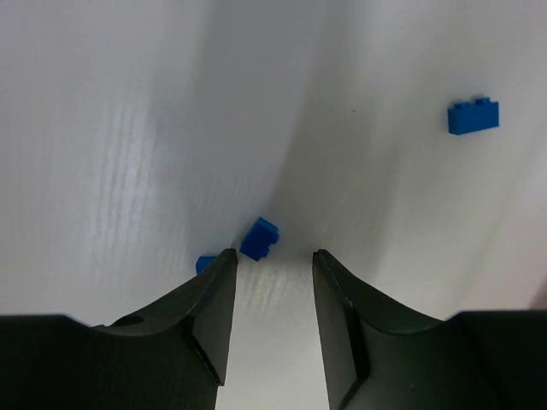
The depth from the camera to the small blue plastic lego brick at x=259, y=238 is 142 mm.
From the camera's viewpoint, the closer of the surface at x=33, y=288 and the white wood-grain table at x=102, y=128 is the white wood-grain table at x=102, y=128.
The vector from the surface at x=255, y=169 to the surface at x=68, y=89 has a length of 76 mm.
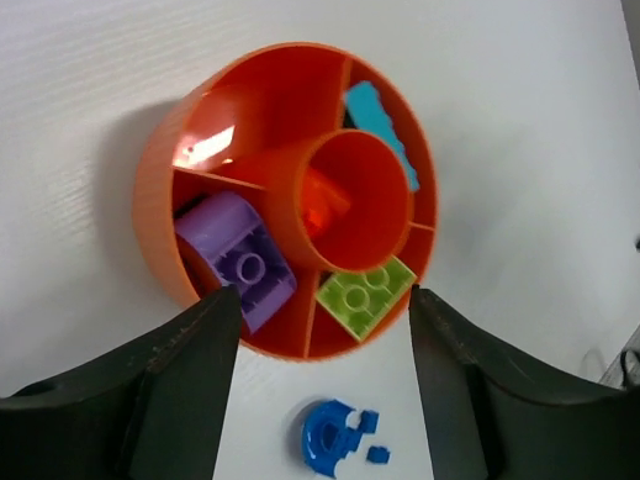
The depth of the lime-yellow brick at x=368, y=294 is 245 mm.
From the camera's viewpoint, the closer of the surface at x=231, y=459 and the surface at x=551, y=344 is the surface at x=231, y=459.
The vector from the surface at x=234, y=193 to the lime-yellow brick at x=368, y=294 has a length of 84 mm.
